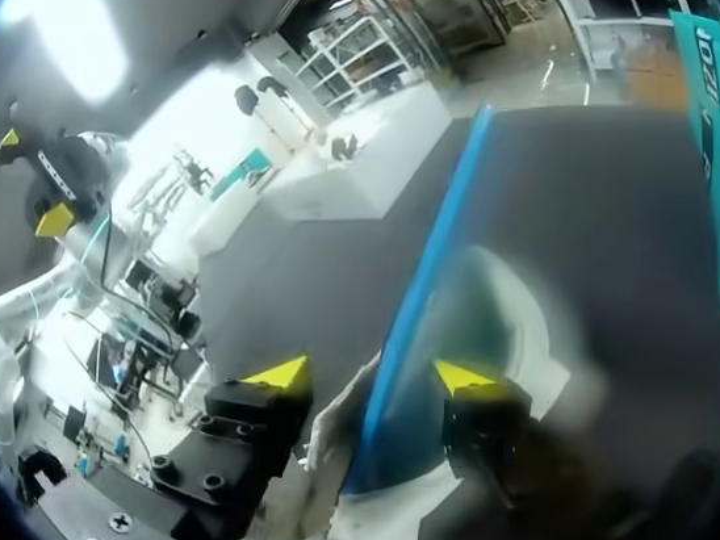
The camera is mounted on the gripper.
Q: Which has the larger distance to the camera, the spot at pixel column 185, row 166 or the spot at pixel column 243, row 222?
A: spot at pixel column 185, row 166
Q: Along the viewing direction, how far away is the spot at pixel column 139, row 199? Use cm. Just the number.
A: 112
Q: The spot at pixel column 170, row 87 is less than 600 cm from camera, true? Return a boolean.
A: True
